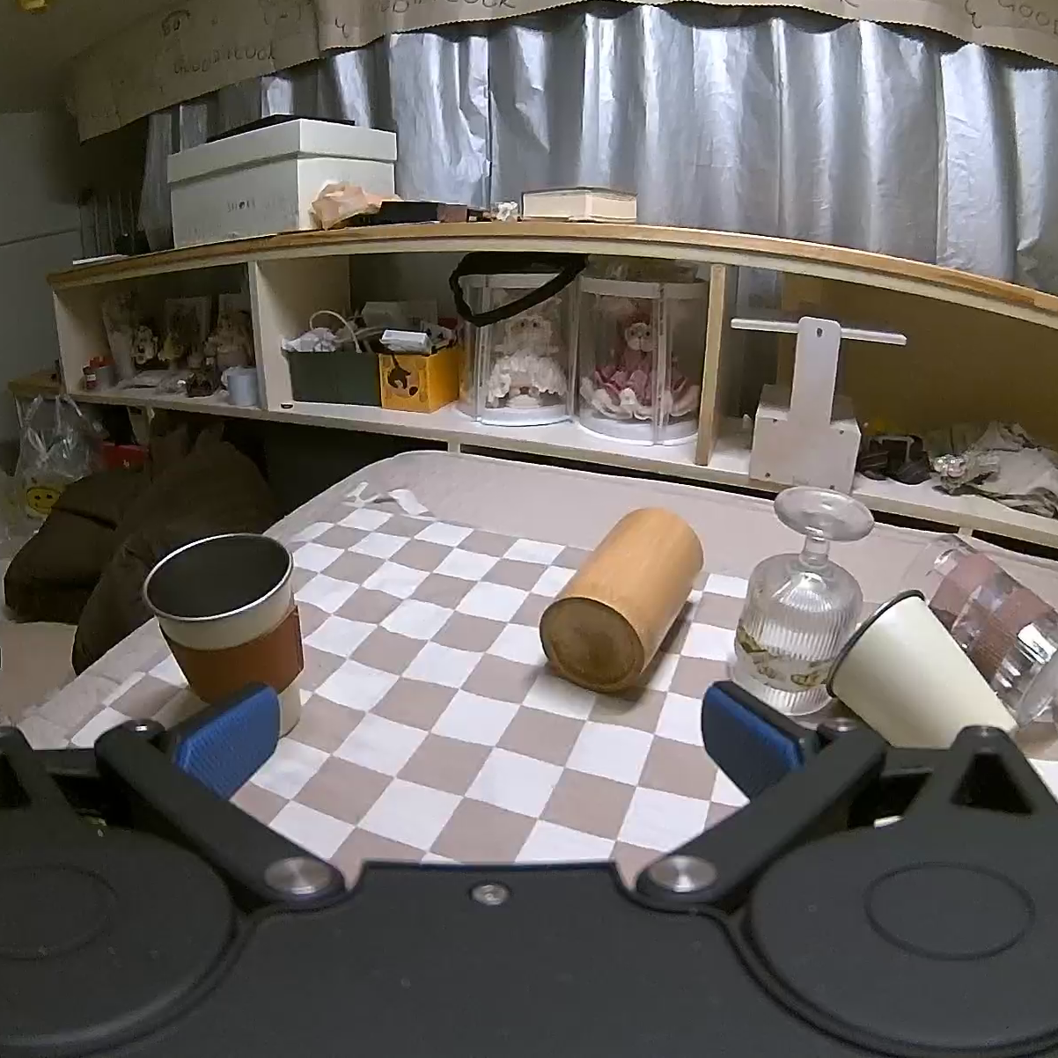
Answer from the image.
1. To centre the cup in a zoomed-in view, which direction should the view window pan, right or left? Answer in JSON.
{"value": "left"}
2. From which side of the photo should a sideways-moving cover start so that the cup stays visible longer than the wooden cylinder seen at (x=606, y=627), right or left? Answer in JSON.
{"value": "right"}
